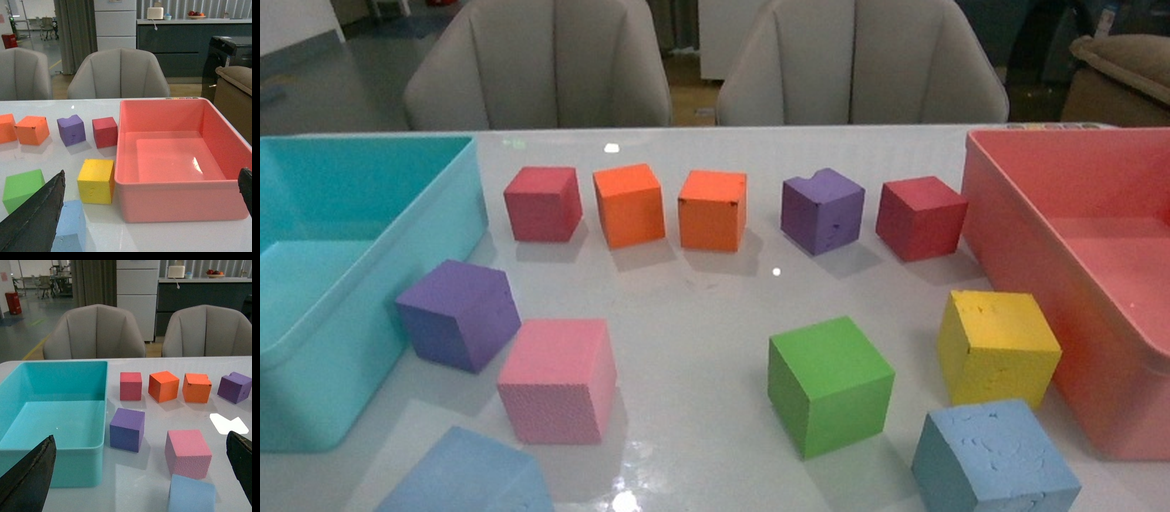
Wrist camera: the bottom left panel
Checking the surface at (88,470) against the surface at (202,479), the one with less depth is the surface at (88,470).
Checking the surface at (191,326) against the surface at (159,364), the farther from the camera turns out to be the surface at (191,326).
The straight-line distance between the surface at (108,313) and the surface at (179,327) is 343 mm.
The segment joining the surface at (191,326) and the surface at (159,364) has a length of 360 mm.
The actual distance between the surface at (202,479) and the surface at (88,470) is close to 204 mm.
From where the picture was taken, the surface at (89,349) is about 1016 mm away.
